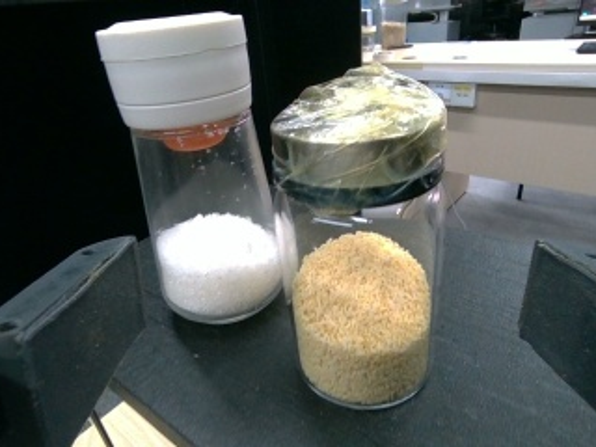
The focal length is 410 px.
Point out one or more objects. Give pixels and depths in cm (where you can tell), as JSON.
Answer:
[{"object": "white-capped shaker", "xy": [194, 168], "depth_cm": 16.7}, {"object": "foil-capped glass jar", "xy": [362, 270]}, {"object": "black shelf", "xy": [496, 373], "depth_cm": 16.4}]

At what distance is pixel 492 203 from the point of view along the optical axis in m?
2.039

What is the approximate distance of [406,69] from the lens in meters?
1.551

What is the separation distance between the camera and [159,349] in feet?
0.638

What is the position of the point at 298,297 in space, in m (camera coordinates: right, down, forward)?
(0.000, 0.027, 0.147)

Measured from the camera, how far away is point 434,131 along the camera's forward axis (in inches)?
4.51

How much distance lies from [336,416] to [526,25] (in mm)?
4755

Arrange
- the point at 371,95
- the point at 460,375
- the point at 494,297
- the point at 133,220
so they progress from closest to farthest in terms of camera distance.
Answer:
the point at 371,95 < the point at 460,375 < the point at 494,297 < the point at 133,220

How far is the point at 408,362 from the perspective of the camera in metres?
0.148

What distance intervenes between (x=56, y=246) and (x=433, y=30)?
3.573m

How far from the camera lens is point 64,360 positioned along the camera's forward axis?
0.065 meters

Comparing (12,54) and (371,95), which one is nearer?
(371,95)

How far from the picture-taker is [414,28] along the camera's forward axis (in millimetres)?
3561

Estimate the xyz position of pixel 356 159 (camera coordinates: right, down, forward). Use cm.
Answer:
(1.6, -1.7, 11.0)

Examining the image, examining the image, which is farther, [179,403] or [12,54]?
[12,54]

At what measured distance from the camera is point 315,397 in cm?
16.3

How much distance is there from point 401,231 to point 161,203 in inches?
4.21

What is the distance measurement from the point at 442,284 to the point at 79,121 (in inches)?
42.38
